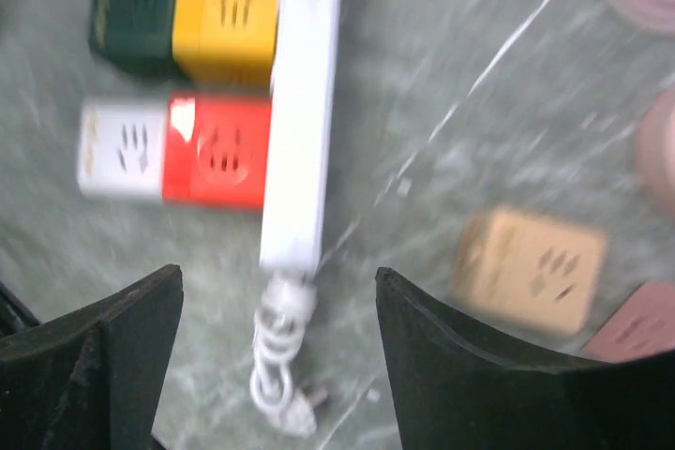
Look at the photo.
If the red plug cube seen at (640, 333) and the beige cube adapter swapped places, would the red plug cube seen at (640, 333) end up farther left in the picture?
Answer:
Yes.
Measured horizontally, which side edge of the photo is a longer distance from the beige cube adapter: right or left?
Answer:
Left.
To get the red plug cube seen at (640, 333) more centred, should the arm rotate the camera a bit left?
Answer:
No.
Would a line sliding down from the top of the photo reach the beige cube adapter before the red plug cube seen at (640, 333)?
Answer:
Yes.
